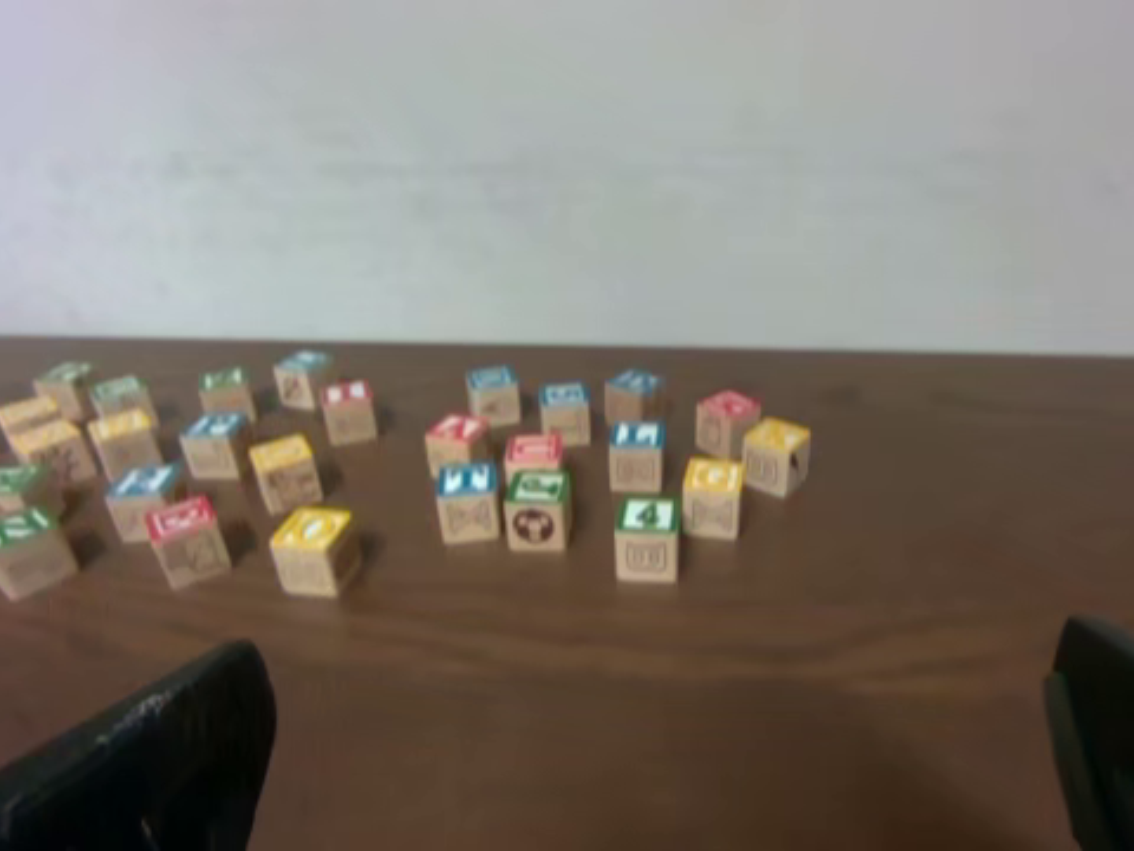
A grasp on the cube at (648, 516) requires a jaw opening of about 29 mm.
The cube at (648, 516) has a depth from the camera of 376 mm.
